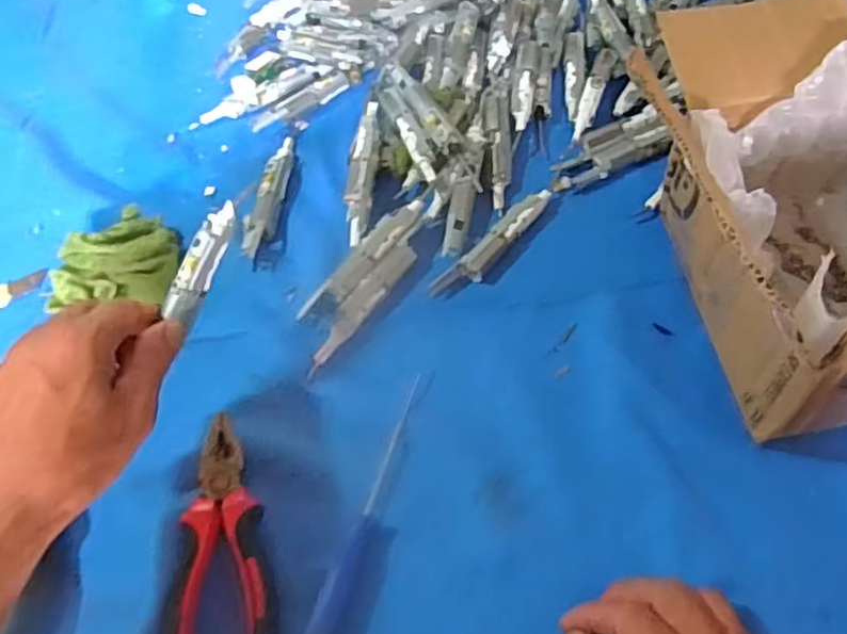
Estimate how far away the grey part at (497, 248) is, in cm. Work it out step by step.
Edge pixels: (436, 297), (548, 189)
Actual size ≈ 11.5 cm
Size in the image = √((548 - 436)² + (297 - 189)²) = 156 px
Focal length ≈ 730 px
Distance = focal length · actual size / size in the image = 730 · 11.5 / 156 = 53.8 cm
